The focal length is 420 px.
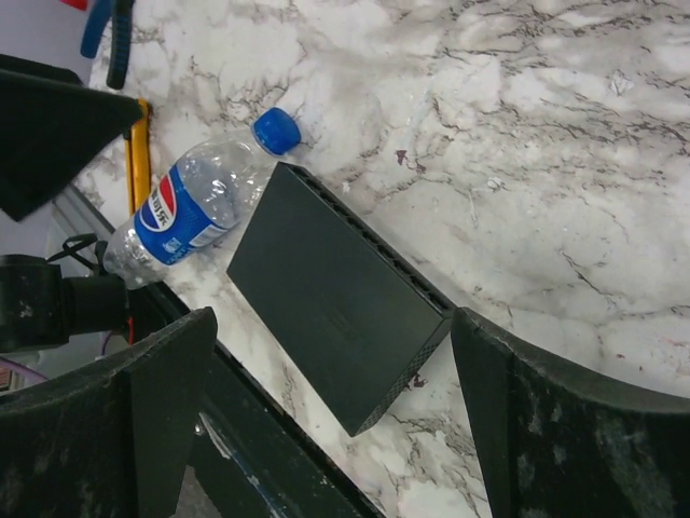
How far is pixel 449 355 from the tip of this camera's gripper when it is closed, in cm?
11.6

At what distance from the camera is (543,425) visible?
3.04 inches

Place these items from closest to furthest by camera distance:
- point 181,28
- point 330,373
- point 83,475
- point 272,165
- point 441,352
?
1. point 83,475
2. point 441,352
3. point 330,373
4. point 272,165
5. point 181,28

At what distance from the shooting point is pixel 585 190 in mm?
195

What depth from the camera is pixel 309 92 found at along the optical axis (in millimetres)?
305

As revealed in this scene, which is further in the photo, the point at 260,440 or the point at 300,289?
the point at 260,440

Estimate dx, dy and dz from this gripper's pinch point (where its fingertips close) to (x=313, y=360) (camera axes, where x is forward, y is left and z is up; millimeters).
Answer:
(124, 17, -44)

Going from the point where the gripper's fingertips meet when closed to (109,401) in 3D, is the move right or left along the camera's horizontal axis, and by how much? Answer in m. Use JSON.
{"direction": "left", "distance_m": 0.042}

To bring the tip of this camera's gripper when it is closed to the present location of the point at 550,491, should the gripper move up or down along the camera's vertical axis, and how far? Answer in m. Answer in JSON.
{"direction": "down", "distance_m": 0.022}

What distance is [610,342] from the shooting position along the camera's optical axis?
190 mm

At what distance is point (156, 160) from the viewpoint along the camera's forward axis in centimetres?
44.7

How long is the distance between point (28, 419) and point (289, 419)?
283 millimetres

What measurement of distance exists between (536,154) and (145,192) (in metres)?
0.40

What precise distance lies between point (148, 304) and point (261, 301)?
0.21m

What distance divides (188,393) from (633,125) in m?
0.21

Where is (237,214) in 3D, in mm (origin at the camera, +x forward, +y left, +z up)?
(352, 92, 40)

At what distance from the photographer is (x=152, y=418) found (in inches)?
4.00

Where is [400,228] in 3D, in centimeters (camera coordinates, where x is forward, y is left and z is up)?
(25.9, -3.2, 2.1)

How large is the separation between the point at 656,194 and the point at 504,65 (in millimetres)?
98

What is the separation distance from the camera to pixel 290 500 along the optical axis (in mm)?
323

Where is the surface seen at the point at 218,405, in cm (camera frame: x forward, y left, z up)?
(38.2, 11.8, -13.0)

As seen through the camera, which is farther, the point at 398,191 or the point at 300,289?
the point at 300,289

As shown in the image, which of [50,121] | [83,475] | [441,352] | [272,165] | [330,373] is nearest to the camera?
[83,475]

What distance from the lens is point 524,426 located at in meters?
0.09

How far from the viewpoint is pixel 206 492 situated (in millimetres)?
391

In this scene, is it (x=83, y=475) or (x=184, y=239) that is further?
(x=184, y=239)

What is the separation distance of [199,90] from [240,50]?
6.5cm
